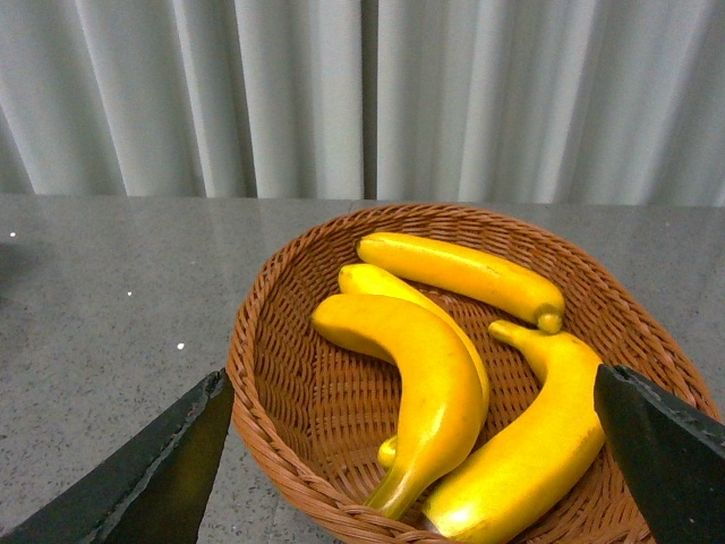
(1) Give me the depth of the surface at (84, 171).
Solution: 666 millimetres
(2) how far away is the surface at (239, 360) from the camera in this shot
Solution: 244 millimetres
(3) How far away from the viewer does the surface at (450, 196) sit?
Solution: 670 millimetres
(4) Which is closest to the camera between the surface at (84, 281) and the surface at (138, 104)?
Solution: The surface at (84, 281)
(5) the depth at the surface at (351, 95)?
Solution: 579 millimetres
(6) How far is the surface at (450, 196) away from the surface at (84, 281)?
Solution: 481 millimetres
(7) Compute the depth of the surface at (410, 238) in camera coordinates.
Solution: 397 millimetres
